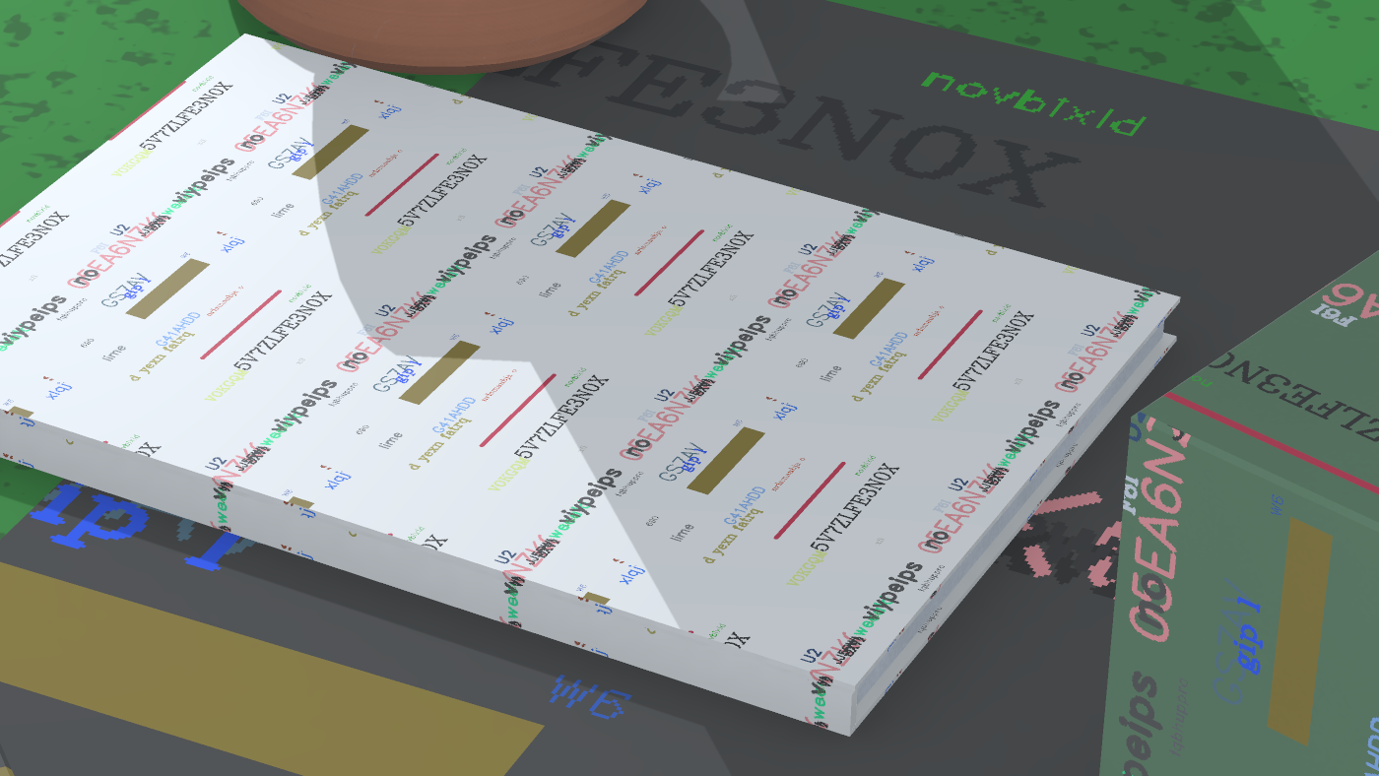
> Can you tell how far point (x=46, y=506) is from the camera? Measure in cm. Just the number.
77.0
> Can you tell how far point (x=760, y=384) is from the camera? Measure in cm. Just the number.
78.9
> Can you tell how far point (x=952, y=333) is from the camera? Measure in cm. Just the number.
80.4
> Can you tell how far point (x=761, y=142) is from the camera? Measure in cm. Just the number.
87.6
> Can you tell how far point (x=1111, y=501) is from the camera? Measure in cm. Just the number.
77.8
